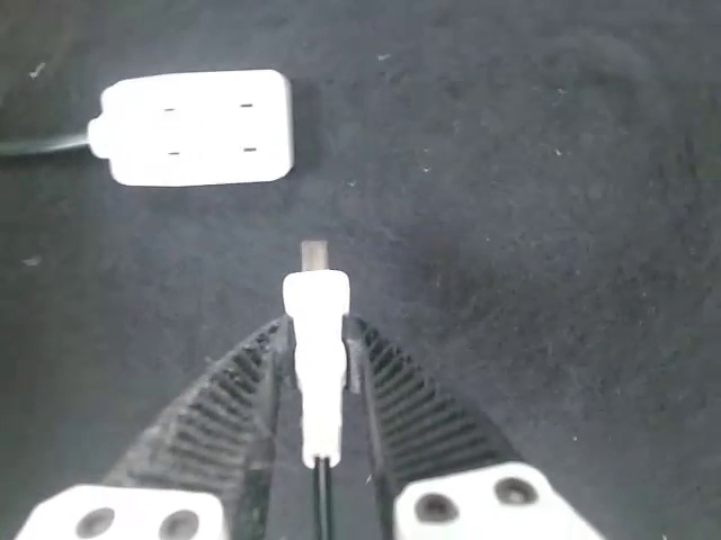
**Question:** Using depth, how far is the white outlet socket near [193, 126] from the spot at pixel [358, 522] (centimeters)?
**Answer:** 15.6 cm.

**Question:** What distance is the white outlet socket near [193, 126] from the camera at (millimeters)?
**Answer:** 144 mm.

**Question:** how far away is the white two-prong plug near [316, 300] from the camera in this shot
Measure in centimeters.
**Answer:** 12.6 cm.

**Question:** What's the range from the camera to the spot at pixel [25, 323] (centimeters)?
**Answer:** 17.7 cm.

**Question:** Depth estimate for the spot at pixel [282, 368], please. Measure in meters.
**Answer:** 0.114 m.

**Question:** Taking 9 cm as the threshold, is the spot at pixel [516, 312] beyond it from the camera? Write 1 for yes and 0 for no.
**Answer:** 1

